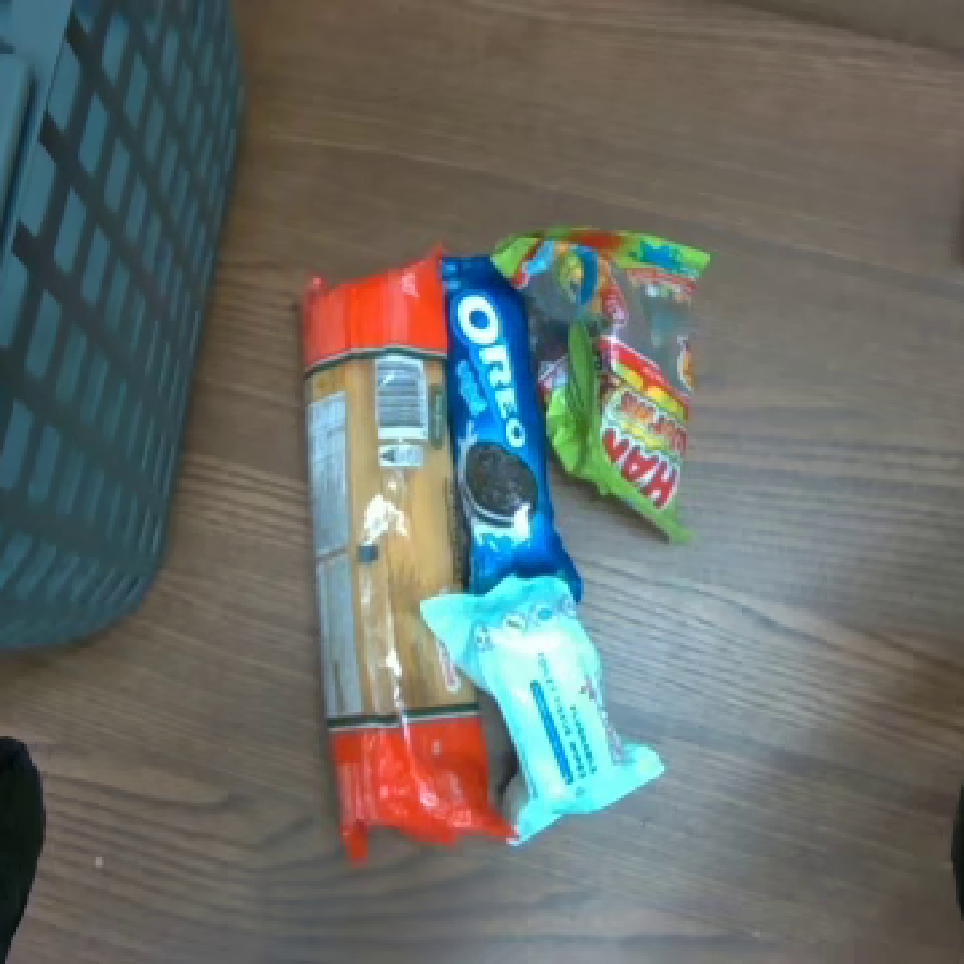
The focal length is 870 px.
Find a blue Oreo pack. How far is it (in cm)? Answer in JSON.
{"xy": [494, 405], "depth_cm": 44.9}
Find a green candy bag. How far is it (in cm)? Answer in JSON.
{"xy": [606, 282], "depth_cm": 42.8}
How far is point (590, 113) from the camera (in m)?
0.536
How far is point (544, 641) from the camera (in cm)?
40.5
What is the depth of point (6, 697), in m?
0.444
